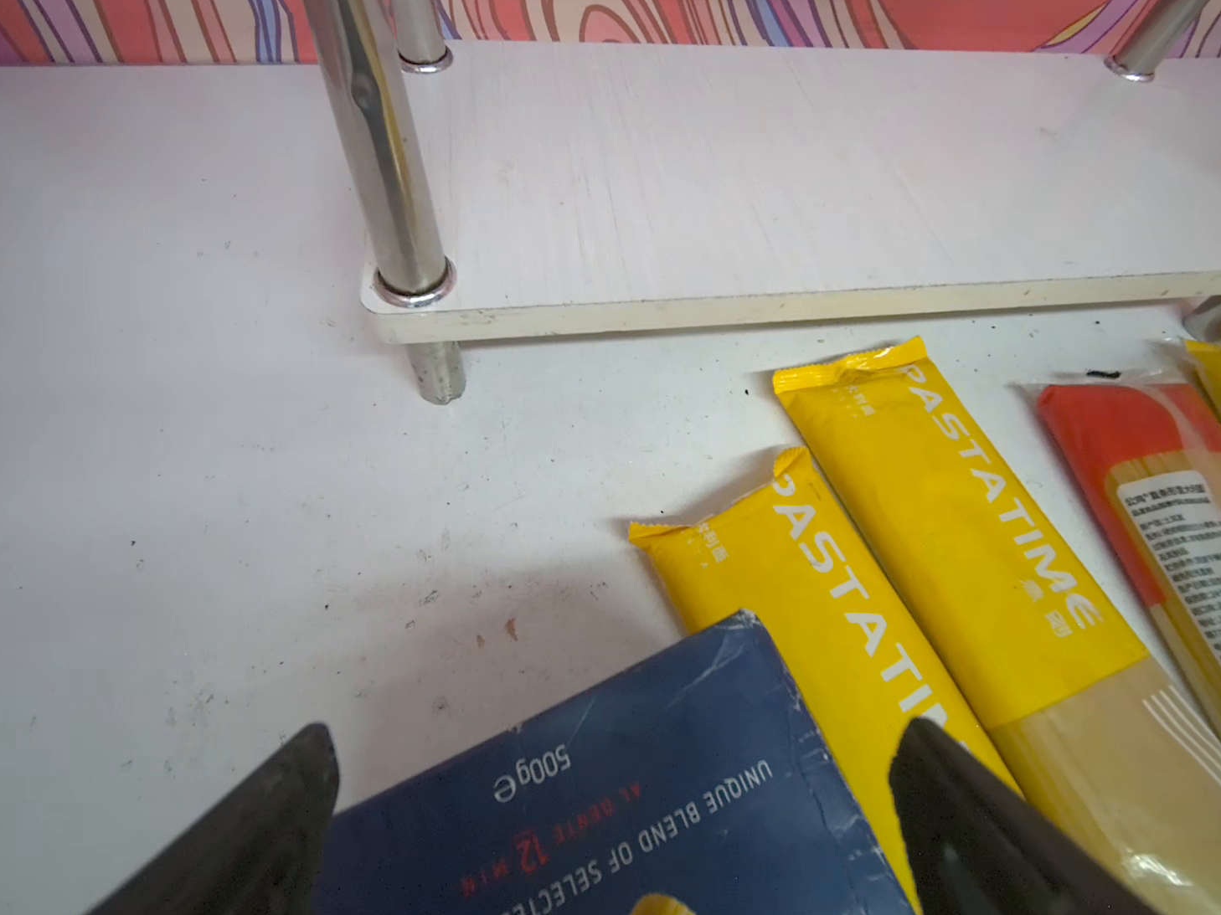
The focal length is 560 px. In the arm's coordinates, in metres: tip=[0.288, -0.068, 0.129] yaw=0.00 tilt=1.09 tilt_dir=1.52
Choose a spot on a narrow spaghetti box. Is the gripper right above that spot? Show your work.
Narrow spaghetti box: at (652, 819)
Going straight down, the gripper lands at: (587, 792)
Offset right in the picture ≈ 0.016 m
Offset up in the picture ≈ -0.004 m
Picture right, in the arm's axes = (cos(yaw), sin(yaw)) = (cos(0.00), sin(0.00)) = (1.000, 0.000)
Picture up, in the arm's axes = (-sin(yaw), cos(yaw)) = (0.000, 1.000)
Move = offset right × picture right + offset up × picture up = 0.016 × (1.000, 0.000) + (-0.004) × (0.000, 1.000) = (0.016, -0.004) m
Target = tip + move = (0.288, -0.068) + (0.016, -0.004) = (0.304, -0.072) m
Length of the move = √(0.016² + (-0.004)²) = 0.016 m
Lined up (within 0.02 m)? 0.016 < 0.02, so yes
